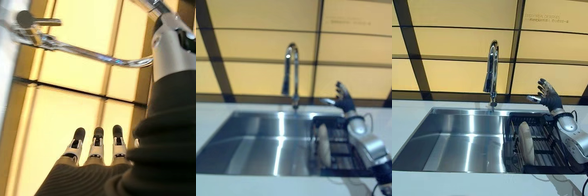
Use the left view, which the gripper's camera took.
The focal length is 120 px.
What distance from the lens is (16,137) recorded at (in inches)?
14.61

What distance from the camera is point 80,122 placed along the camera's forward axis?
0.404 metres

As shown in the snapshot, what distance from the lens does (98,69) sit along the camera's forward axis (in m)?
0.430

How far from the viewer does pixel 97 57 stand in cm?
33.1

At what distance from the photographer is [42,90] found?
0.390 metres

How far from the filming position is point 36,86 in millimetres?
387

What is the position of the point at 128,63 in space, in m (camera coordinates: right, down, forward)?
(0.080, -0.090, 0.323)

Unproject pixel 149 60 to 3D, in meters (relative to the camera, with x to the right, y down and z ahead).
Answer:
(0.127, -0.092, 0.299)

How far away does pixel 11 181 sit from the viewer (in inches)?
14.32

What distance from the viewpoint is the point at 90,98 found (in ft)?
1.367

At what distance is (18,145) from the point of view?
14.65 inches

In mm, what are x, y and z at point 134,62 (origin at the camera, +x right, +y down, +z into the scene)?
(96, -93, 319)
